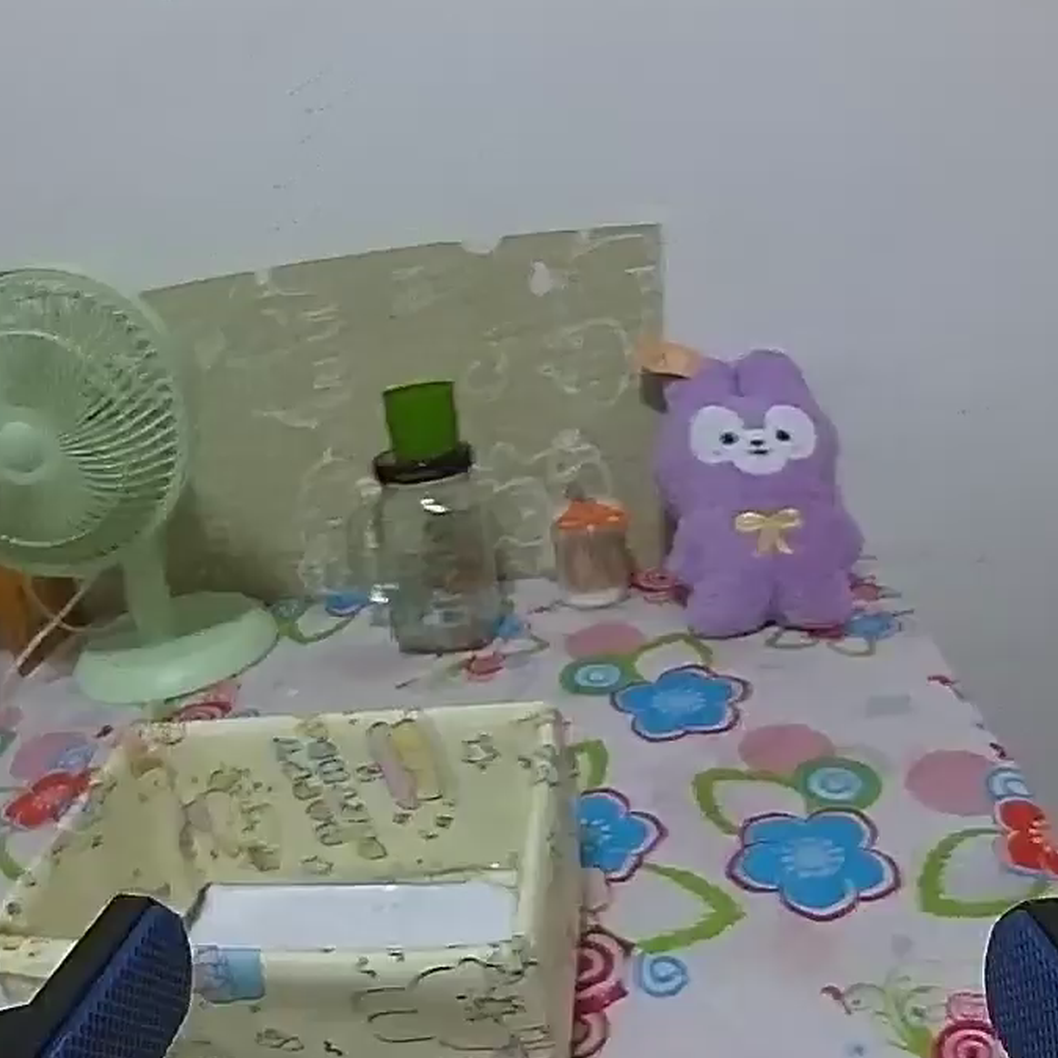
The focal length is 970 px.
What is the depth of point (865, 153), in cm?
67.7
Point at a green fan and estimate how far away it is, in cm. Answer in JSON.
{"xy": [47, 423], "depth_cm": 53.6}
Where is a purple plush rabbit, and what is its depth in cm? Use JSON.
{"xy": [746, 452], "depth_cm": 67.3}
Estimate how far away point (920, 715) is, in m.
0.55
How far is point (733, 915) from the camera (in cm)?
41.0
